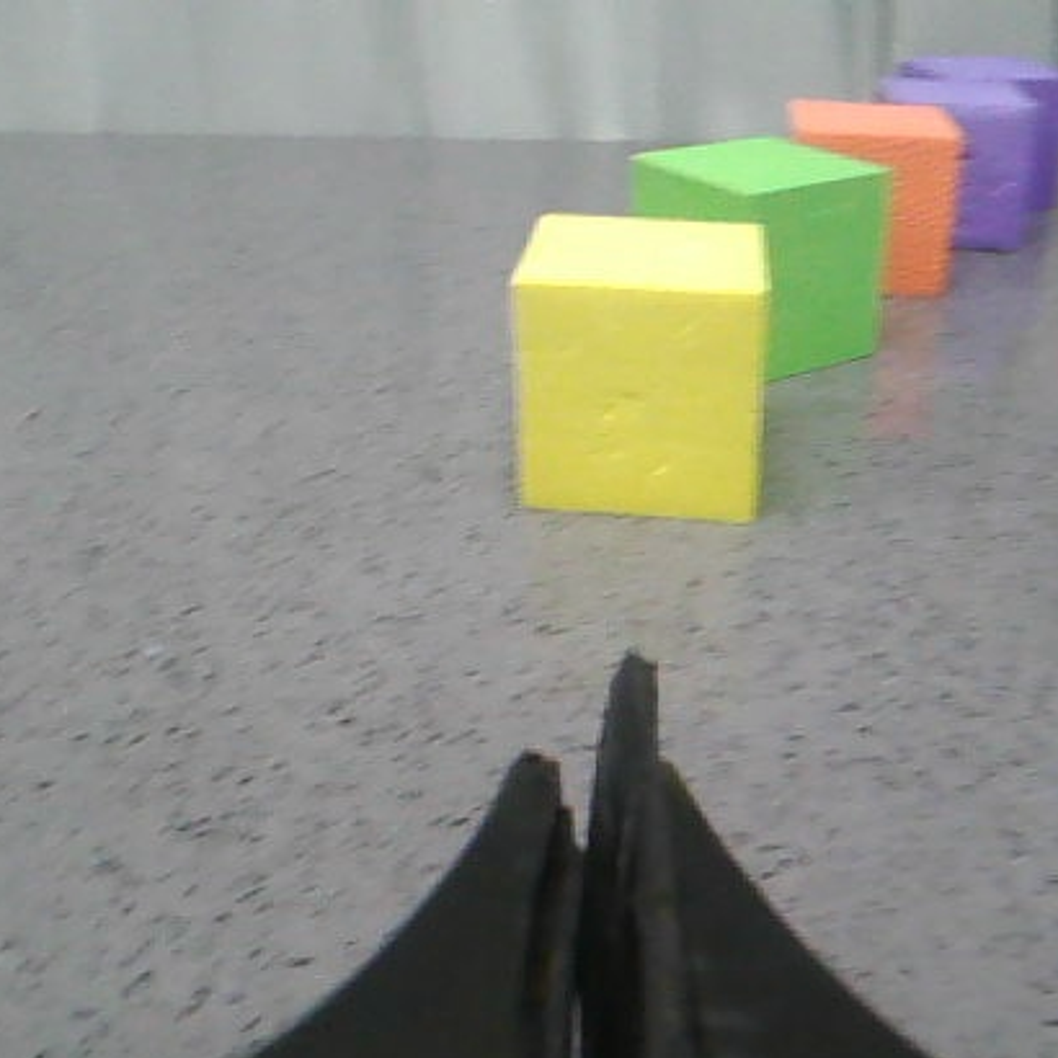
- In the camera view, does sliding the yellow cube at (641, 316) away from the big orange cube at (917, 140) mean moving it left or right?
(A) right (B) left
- (B)
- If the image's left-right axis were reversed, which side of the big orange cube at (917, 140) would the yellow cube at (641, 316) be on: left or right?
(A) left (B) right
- (B)
